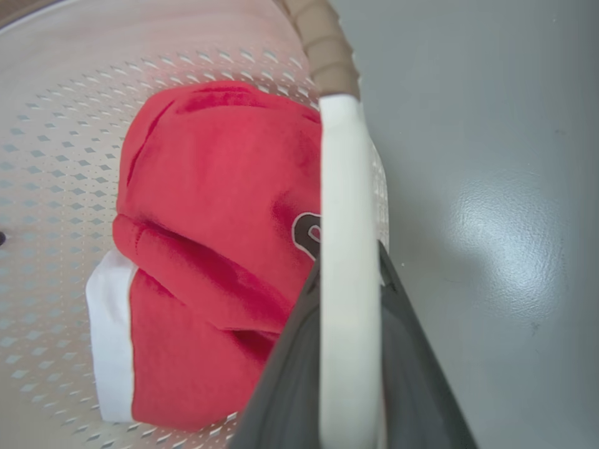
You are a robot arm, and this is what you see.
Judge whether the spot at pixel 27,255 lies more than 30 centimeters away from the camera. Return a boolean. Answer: false
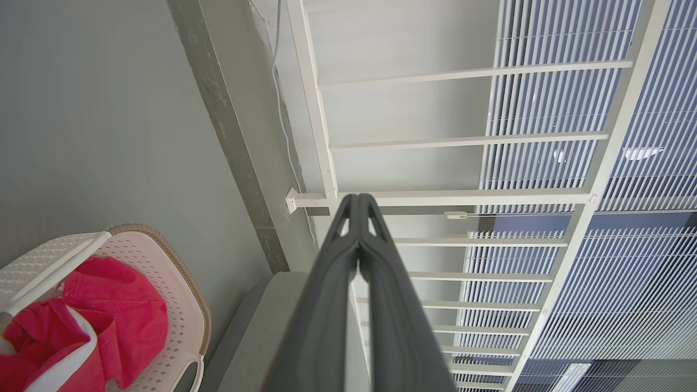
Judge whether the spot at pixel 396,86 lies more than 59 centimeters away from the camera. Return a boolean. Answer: true
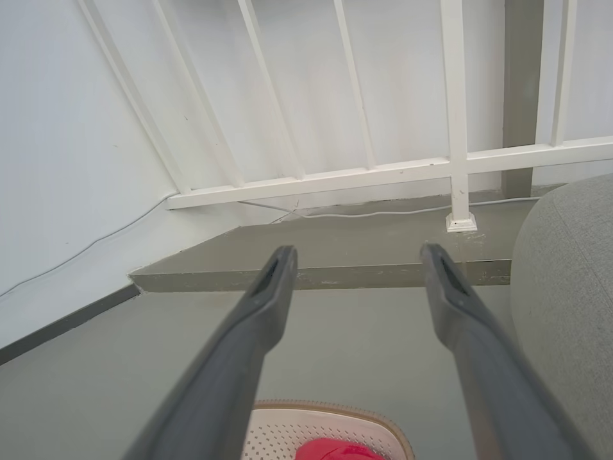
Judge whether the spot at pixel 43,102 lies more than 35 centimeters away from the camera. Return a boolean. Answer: true
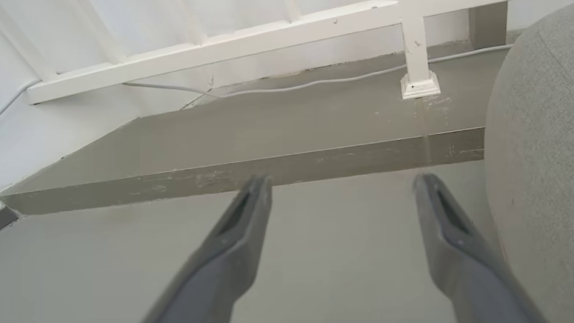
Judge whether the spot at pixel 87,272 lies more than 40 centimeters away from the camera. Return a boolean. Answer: true
